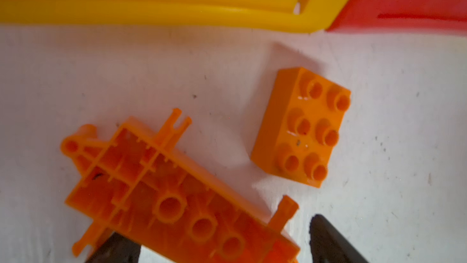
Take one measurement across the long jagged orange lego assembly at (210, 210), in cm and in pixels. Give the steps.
Real span: about 8.8 cm
Edges: (75, 164), (289, 238)
Apparent span = sqrt((289 - 75)^2 + (238 - 164)^2) = 226 px
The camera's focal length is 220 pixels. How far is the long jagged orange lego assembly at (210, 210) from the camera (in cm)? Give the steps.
Distance = focal length * real span / apparent span = 220 * 8.8 / 226 = 8.6 cm
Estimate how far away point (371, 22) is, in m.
0.087
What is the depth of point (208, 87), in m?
0.105
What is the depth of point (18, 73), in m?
0.083
